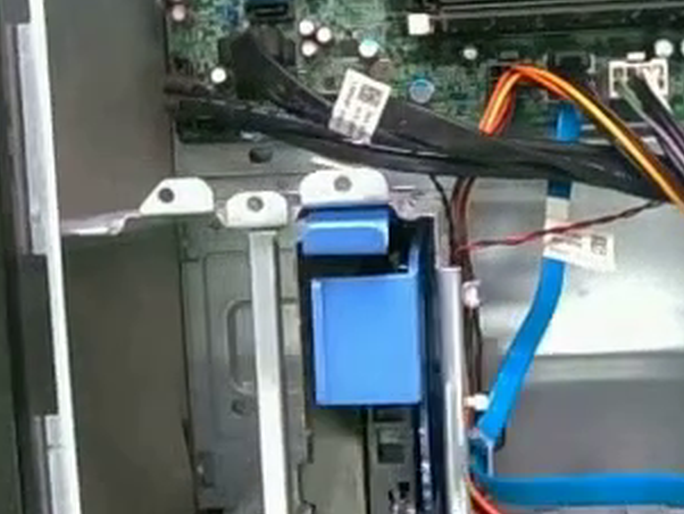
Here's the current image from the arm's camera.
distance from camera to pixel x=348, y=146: 10.2in.
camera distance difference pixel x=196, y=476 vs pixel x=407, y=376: 6.4in.
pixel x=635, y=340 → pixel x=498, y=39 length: 4.8in.
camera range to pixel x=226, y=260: 13.6in.
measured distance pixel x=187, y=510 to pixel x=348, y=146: 5.8in.
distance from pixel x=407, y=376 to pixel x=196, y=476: 7.3in.
